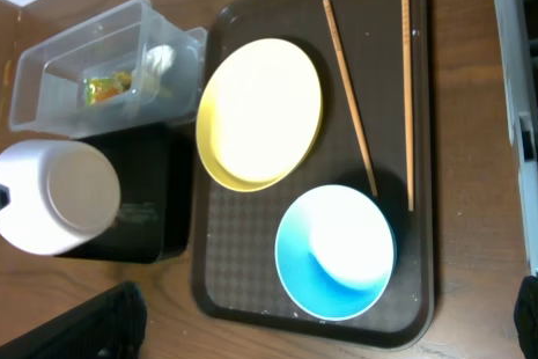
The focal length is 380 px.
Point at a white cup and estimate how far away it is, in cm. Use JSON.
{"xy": [57, 176], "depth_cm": 34.4}
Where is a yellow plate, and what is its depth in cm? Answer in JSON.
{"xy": [260, 102], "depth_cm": 45.8}
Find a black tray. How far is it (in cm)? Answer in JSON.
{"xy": [240, 293], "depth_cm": 43.7}
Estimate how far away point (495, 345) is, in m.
0.305
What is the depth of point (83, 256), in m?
0.591
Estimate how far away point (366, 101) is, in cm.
39.1
